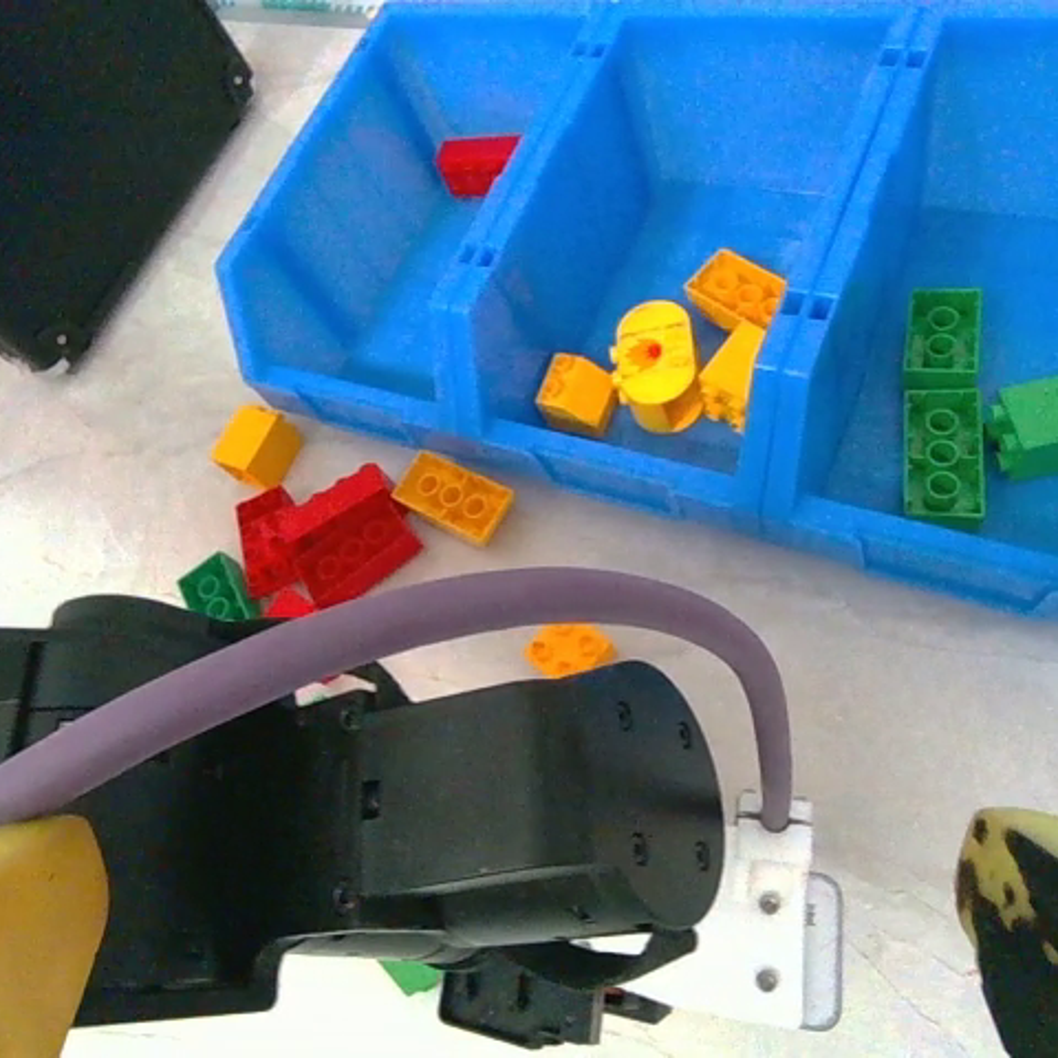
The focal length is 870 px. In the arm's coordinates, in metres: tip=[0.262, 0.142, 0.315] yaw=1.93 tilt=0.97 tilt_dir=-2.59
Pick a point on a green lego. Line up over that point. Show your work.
Green lego: pixel (1056, 424)
Spot straight below the gripper: (647, 912)
Offset right in the picture ~ 0.163 m
Offset up in the picture ~ 0.197 m
Picture right, in the arm's axes = (cos(yaw), sin(yaw)) = (cos(1.93), sin(1.93)) = (-0.352, 0.936)
Picture up, in the arm's axes = (-sin(yaw), cos(yaw)) = (-0.936, -0.352)
Move = offset right * picture right + offset up * picture up = 0.163 * (-0.352, 0.936) + 0.197 * (-0.936, -0.352) = (-0.242, 0.083) m
New position = tip + move = (0.262, 0.142) + (-0.242, 0.083) = (0.020, 0.225) m
Distance to move = sqrt((-0.242)**2 + 0.083**2) = 0.256 m
Lined up already (within 0.02 m)? 0.256 >= 0.02, so no
